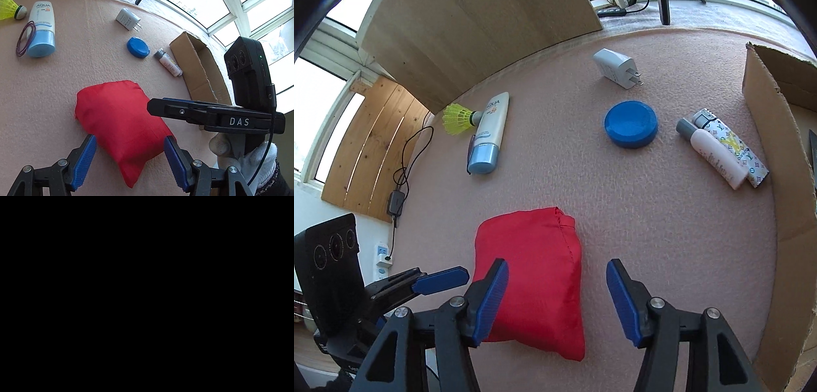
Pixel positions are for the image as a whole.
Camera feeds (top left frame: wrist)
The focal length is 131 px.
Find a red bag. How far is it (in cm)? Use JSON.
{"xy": [121, 125], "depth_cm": 13.1}
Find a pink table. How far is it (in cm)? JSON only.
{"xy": [23, 106], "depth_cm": 11.9}
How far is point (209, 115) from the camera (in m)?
0.09
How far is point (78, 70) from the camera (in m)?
0.17
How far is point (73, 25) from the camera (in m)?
0.20
